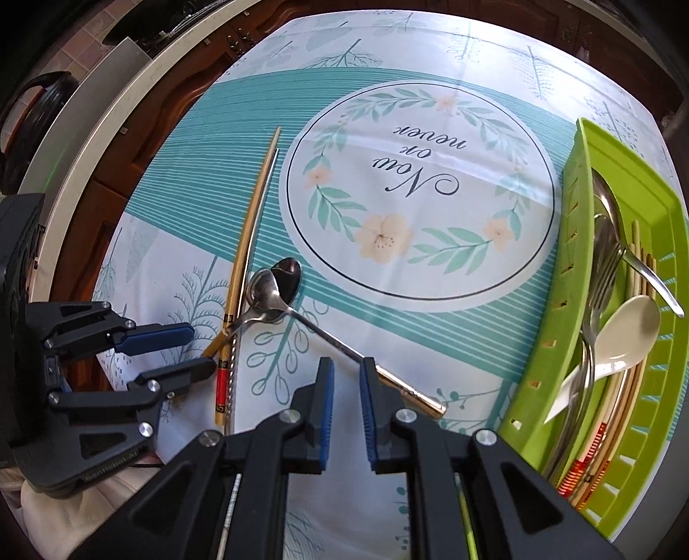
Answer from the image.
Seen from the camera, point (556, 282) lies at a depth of 11.0 cm.
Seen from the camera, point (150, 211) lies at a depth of 22.3 cm.
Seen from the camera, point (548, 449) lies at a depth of 9.8 cm.
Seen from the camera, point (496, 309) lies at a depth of 12.7 cm.
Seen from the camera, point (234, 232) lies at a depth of 18.0 cm.
